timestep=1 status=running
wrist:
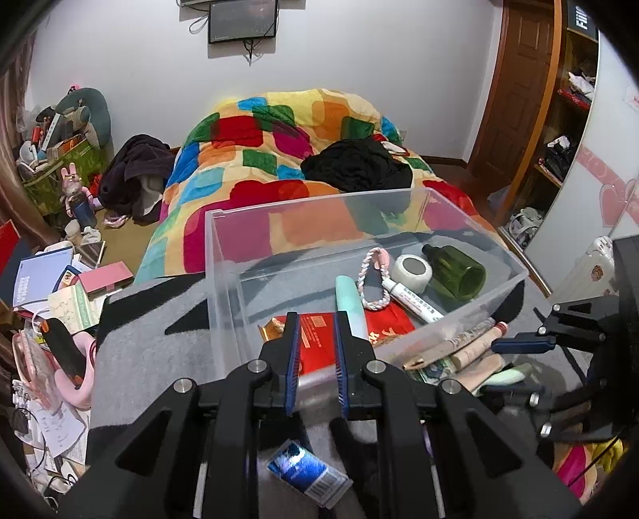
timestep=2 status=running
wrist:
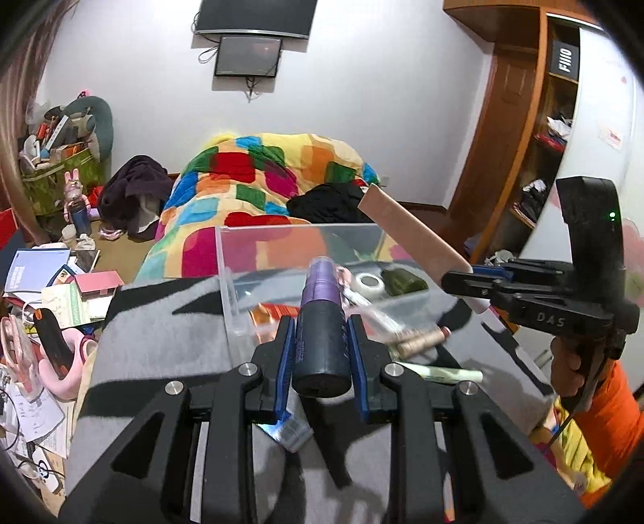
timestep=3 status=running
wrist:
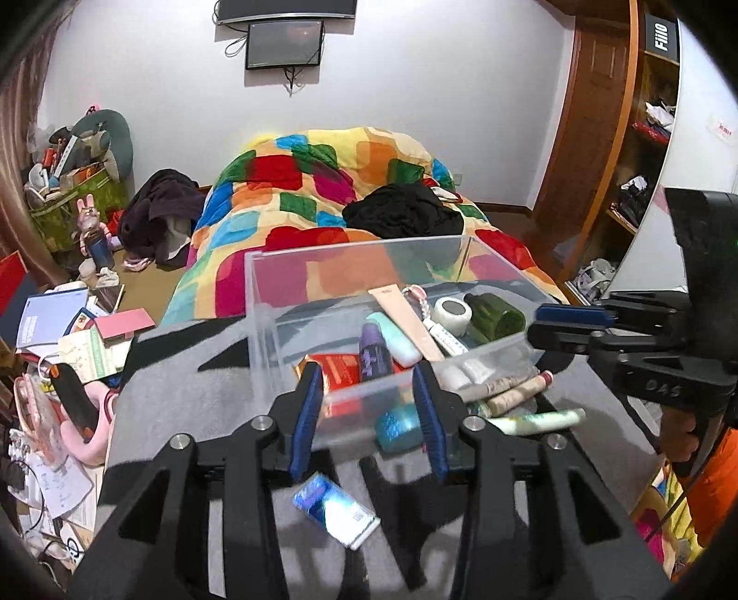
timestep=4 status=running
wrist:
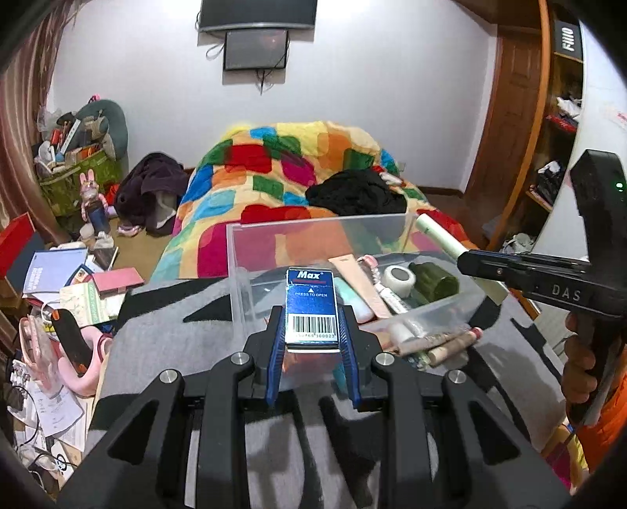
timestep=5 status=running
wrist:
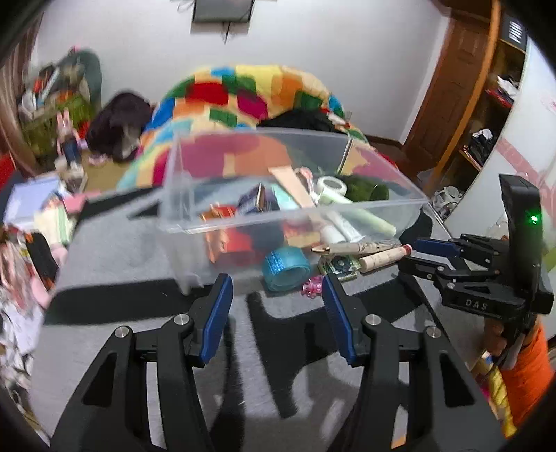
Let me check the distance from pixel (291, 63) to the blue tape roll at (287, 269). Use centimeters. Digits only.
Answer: 177.7
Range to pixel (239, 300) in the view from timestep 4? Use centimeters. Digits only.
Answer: 16.2
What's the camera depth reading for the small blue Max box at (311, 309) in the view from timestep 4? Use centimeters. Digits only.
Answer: 12.2
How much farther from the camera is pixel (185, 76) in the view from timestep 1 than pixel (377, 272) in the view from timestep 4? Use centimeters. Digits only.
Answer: 73.2
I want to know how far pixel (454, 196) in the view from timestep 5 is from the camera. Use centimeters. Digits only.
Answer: 120.9
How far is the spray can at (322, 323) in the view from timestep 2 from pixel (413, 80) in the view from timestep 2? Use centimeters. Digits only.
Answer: 217.1
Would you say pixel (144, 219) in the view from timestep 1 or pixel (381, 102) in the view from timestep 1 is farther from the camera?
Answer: pixel (381, 102) in the view from timestep 1
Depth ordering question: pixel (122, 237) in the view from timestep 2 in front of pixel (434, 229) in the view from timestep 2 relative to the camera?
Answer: Yes
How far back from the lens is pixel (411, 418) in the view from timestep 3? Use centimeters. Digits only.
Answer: 17.0
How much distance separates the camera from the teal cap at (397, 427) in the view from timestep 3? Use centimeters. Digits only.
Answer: 16.6
